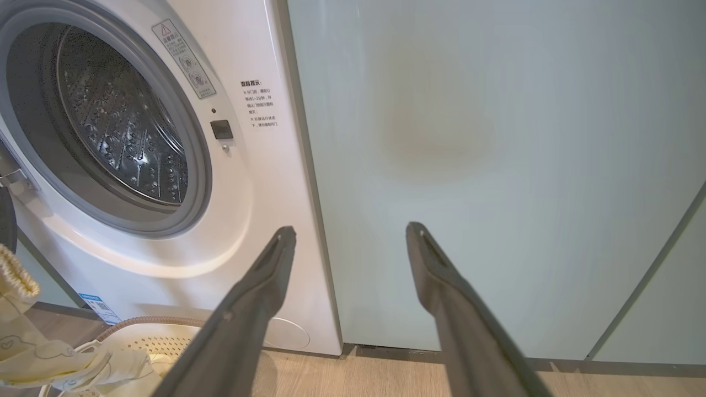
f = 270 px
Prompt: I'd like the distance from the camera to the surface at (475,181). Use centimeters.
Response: In camera coordinates, the surface at (475,181) has a depth of 28.8 centimeters.

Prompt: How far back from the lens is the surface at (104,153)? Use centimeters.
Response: From the lens, the surface at (104,153) is about 45.7 centimeters away.

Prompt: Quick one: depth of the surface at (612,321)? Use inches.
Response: The surface at (612,321) lies at roughly 14.8 inches from the camera.

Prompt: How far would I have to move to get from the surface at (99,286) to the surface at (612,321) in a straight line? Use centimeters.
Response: In the real scene, the surface at (99,286) and the surface at (612,321) are separated by 90.4 centimeters, point to point.

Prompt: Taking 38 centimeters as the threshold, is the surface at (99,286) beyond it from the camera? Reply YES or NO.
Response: YES

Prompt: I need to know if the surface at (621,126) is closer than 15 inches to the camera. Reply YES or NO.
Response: YES

